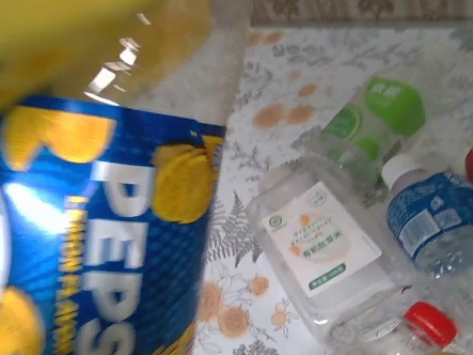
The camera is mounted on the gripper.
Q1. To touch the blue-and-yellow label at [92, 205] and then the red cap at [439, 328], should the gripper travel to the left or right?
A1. right

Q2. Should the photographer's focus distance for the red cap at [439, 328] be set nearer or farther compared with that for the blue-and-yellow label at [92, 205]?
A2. farther

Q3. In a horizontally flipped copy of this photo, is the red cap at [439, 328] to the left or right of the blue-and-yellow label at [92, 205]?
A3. left

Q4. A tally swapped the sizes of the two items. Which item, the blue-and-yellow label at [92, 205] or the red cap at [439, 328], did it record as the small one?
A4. the blue-and-yellow label

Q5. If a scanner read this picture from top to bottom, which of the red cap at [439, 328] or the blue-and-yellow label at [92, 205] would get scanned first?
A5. the blue-and-yellow label

